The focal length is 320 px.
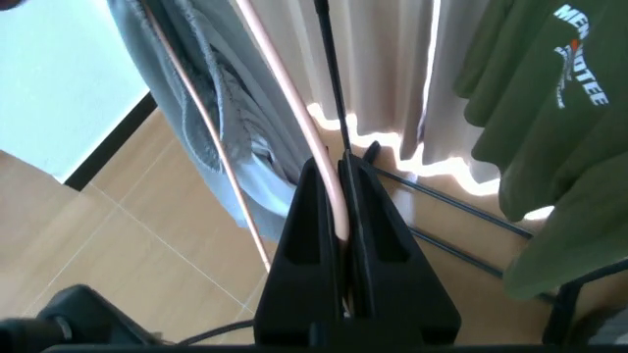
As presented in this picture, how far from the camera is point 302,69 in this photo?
112.1 centimetres

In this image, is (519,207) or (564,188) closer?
(564,188)

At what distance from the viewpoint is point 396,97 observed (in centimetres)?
101.3

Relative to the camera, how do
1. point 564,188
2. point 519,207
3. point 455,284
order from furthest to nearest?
1. point 455,284
2. point 519,207
3. point 564,188

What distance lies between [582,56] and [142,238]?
1.69 m

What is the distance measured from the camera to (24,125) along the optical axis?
1536 mm

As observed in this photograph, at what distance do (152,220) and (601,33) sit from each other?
1.70 m

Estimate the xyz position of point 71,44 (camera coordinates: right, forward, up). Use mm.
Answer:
(-1221, 1591, 674)

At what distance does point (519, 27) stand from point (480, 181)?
69.4 centimetres

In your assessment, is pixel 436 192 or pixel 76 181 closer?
pixel 436 192

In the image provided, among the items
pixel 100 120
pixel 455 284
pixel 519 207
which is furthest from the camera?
pixel 100 120

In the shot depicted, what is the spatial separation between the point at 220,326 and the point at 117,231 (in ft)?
2.55

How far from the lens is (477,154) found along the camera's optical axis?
2.514ft

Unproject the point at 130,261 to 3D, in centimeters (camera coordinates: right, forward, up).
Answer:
(-86.1, 150.0, -39.0)

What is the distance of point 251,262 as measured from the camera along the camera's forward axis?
4.392 feet

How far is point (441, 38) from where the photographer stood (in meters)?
0.72

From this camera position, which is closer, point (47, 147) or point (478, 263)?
point (478, 263)

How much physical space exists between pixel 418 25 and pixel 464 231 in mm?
711

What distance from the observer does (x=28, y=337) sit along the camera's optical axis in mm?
371

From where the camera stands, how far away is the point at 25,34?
1.42 meters

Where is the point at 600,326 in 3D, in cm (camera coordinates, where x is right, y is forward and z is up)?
(69.4, 77.8, -35.9)

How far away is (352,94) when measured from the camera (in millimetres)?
1083

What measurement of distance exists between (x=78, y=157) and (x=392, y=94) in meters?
1.81
